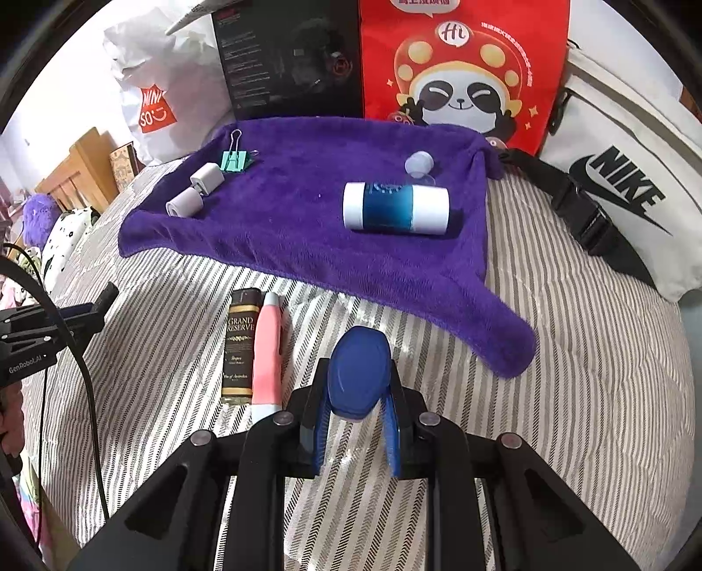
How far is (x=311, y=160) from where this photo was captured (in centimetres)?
27.1

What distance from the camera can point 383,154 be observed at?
267mm

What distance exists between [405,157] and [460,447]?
279mm

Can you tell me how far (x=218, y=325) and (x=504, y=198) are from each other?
28.6cm

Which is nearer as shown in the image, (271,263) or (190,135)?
(271,263)

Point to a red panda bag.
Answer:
(460,70)

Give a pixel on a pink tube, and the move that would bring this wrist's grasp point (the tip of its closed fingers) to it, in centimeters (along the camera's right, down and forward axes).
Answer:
(267, 352), offset (-5.3, -0.5, 2.1)

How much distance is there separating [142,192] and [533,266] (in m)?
0.526

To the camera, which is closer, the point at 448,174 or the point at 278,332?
the point at 278,332

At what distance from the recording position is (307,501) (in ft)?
0.370

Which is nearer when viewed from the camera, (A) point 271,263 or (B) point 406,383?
(B) point 406,383

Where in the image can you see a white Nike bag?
(623, 184)

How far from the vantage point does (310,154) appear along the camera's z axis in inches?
11.00

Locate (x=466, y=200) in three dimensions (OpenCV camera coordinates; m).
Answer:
(0.087, -0.078, 0.193)

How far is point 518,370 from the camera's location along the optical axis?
13.4 centimetres

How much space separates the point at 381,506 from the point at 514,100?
381 mm

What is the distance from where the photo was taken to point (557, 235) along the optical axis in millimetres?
208

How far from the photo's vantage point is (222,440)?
67 millimetres

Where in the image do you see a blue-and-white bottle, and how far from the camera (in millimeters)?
(395,214), 180 millimeters

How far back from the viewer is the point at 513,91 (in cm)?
19.4

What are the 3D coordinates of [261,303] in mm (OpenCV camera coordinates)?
(-65, 3, 176)
